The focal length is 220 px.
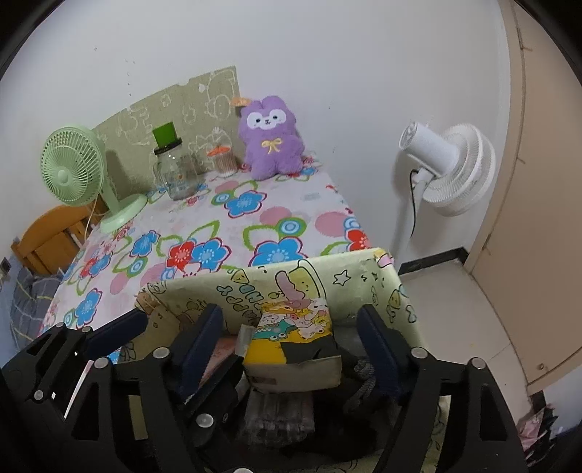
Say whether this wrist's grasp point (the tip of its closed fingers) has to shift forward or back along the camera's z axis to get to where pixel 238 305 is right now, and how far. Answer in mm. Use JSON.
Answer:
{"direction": "forward", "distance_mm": 38}

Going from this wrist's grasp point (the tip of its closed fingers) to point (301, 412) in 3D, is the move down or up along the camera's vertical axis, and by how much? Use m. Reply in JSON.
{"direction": "down", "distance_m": 0.048}

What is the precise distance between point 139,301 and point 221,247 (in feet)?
0.63

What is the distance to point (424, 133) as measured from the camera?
42.3 centimetres

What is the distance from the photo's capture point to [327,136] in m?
0.57

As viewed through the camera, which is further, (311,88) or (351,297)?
(311,88)

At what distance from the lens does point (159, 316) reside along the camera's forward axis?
0.520 ft

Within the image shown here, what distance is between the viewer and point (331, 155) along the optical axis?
614 mm

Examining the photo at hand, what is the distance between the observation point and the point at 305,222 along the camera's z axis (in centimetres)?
34.6

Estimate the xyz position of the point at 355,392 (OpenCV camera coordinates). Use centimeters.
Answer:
(4.2, 9.0, 11.6)

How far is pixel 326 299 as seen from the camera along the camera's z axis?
0.557 ft

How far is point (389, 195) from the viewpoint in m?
0.73

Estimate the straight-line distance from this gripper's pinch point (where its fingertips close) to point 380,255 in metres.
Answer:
0.07

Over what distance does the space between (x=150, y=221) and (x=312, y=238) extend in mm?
377

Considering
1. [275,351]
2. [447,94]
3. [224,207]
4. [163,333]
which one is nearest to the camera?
[275,351]

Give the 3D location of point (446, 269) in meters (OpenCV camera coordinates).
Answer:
(0.905, 0.114, 1.062)

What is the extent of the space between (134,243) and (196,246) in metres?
0.18

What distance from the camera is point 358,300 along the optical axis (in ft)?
0.58

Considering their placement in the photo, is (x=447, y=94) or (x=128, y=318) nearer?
(x=128, y=318)

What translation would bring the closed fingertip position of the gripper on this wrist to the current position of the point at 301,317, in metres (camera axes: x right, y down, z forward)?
(0.007, 0.009, 0.016)

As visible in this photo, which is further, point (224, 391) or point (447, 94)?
point (447, 94)

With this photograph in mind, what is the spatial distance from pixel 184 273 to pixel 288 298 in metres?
0.20

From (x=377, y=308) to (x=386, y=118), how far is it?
62.9 centimetres

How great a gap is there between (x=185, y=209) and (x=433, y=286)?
1178 mm

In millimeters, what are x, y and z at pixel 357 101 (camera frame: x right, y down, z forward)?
(191, -414, 505)

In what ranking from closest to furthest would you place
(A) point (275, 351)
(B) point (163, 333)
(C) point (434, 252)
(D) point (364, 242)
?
(A) point (275, 351) < (B) point (163, 333) < (D) point (364, 242) < (C) point (434, 252)

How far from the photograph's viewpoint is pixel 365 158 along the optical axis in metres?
0.63
